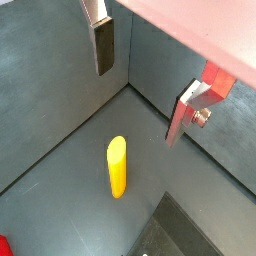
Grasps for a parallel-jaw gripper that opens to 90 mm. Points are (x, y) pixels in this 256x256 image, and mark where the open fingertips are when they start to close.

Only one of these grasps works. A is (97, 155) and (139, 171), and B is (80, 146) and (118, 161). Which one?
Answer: A

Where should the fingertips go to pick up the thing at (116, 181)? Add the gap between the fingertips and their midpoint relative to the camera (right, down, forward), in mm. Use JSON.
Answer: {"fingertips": [[101, 164], [133, 163]], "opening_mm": 47, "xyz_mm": [-11, 39, 233]}

